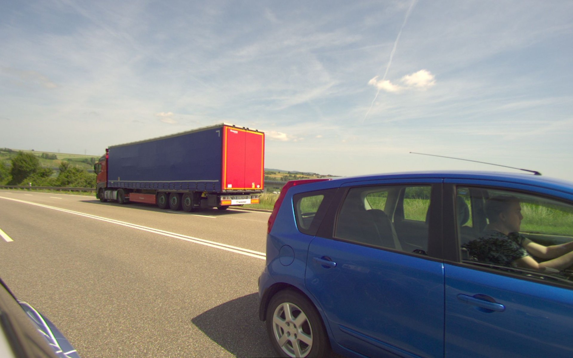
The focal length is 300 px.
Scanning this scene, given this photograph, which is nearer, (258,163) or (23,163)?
(258,163)

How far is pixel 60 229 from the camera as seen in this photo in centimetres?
963

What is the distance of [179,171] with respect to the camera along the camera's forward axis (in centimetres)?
1522

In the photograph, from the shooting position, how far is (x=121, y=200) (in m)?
20.0

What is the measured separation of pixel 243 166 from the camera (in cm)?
1196

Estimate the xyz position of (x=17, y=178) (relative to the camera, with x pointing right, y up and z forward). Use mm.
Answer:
(-59004, -94, 66333)

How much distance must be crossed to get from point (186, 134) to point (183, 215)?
3963 millimetres

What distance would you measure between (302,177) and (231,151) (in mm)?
10187

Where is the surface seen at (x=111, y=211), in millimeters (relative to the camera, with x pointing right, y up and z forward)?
(-9123, -1745, 15894)

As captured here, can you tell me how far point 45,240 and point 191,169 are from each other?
23.6ft

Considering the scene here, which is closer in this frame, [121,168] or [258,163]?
[258,163]

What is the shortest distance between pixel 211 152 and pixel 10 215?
10430mm

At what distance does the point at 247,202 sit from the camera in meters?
4.70

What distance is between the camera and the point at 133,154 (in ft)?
62.2

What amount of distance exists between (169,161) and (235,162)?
5.49 metres

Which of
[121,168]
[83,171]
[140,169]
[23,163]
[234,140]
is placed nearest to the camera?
[234,140]

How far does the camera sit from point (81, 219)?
40.3ft

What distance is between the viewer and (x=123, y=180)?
65.4ft

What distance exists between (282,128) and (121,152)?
1305 cm

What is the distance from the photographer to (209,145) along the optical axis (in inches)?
535

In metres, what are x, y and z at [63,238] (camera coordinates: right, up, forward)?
(-5.88, -1.59, 7.99)

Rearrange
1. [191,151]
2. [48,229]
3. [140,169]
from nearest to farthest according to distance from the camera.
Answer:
[48,229] → [191,151] → [140,169]

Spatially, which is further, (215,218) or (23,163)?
(23,163)
